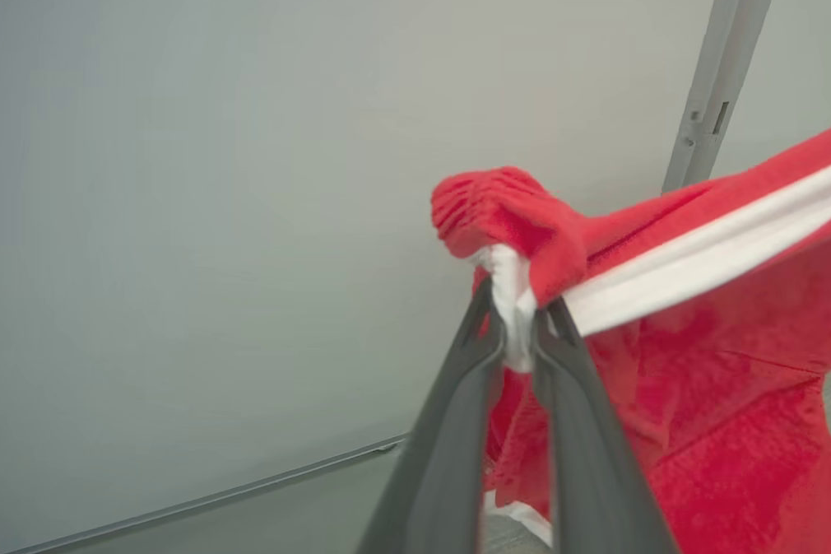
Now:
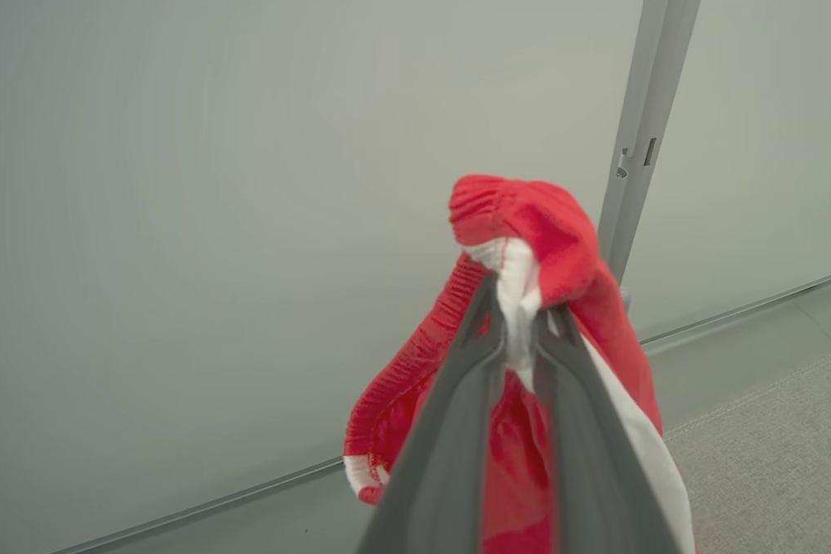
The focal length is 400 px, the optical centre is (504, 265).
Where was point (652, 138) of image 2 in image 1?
[725, 102]
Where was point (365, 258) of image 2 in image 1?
[413, 230]
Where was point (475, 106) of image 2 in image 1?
[538, 59]
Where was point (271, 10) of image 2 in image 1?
out of view
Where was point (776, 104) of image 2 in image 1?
out of view
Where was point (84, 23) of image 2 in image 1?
out of view
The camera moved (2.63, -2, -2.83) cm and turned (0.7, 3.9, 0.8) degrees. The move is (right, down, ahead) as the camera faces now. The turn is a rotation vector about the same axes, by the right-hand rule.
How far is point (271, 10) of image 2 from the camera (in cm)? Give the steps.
In image 1: out of view, so can't triangulate
Estimated depth ≈ 23.8 cm
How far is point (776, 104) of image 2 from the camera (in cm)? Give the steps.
In image 1: out of view, so can't triangulate
Estimated depth ≈ 45.8 cm
